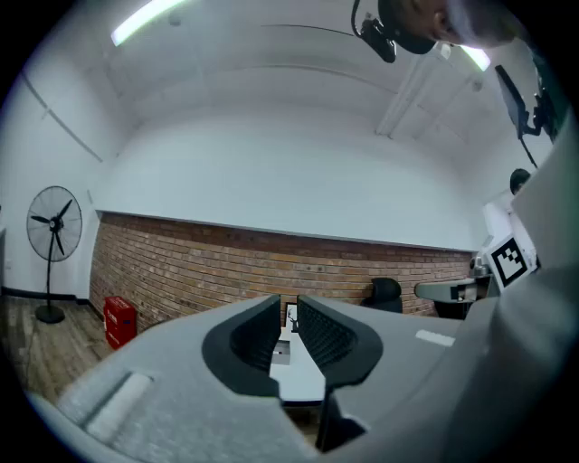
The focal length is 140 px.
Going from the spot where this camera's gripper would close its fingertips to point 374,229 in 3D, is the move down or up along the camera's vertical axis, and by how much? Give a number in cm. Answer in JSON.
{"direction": "up", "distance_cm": 5.3}

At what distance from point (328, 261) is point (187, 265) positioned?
113.5cm

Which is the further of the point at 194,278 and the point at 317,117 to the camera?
the point at 317,117

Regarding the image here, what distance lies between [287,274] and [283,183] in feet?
2.275

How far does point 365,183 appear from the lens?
1075 mm

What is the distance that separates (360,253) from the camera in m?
1.037

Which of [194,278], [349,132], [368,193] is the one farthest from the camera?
[349,132]

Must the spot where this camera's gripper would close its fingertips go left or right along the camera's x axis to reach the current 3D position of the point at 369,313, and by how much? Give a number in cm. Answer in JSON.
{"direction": "right", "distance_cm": 4.1}

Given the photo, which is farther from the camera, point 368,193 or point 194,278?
point 368,193

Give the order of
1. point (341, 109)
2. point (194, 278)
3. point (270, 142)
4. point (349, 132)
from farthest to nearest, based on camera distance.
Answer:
point (341, 109)
point (349, 132)
point (270, 142)
point (194, 278)

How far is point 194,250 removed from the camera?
98.3 cm

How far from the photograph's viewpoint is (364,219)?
97.0cm

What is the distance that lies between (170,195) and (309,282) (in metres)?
1.379

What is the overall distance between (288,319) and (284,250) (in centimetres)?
49.5

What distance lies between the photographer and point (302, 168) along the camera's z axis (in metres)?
1.075

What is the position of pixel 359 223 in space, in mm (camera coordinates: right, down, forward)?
(529, -41, 958)

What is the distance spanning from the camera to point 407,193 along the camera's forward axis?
42.59 inches

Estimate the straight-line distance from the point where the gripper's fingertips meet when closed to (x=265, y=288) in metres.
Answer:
0.921

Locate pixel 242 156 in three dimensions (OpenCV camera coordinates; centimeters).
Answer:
(-41.8, -64.2, 108.8)

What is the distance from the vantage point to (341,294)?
937 millimetres

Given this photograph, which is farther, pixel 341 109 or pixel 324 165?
pixel 341 109

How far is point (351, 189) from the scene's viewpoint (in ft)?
3.423

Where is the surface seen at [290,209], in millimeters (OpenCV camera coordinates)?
(11, -142, 962)

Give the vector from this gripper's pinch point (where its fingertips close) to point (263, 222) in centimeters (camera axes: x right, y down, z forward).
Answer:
(-18.4, -10.4, 81.6)

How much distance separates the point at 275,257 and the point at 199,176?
950 mm

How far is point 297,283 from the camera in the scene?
3.124 feet

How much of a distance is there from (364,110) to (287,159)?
148.7cm
